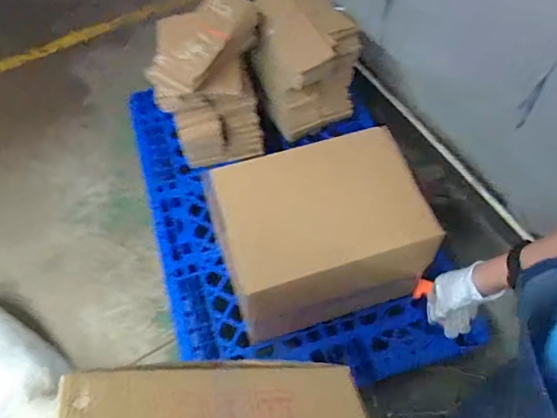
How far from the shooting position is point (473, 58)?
1.711 m

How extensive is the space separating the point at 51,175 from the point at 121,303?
27.65 inches

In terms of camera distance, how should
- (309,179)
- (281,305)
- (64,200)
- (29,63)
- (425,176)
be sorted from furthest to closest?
(29,63)
(64,200)
(425,176)
(281,305)
(309,179)

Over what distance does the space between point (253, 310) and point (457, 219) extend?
2.556 feet

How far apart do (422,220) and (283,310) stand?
48.7 cm

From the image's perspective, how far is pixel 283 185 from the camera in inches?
47.17

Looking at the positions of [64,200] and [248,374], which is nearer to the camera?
[248,374]

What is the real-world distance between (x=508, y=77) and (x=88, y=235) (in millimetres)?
1621

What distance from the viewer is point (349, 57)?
1.622 m

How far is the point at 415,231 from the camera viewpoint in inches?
42.44

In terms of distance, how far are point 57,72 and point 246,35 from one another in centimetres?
134.3

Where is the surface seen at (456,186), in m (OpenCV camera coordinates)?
(0.628, -0.078, 1.681)

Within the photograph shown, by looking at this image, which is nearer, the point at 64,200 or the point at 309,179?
the point at 309,179

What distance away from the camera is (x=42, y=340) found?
4.740 feet

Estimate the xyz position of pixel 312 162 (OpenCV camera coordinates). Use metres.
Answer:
(0.084, -0.117, 1.193)

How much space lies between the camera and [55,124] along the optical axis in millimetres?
2377

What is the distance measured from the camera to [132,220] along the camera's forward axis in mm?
1795

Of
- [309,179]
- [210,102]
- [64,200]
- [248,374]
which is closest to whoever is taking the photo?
[248,374]

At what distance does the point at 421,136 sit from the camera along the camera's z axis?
1791 mm

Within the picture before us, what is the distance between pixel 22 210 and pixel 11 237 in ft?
0.422

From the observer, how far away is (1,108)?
2289 millimetres

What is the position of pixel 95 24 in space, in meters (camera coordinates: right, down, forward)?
(-0.999, -1.008, 2.595)

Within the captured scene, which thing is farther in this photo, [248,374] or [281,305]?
[281,305]
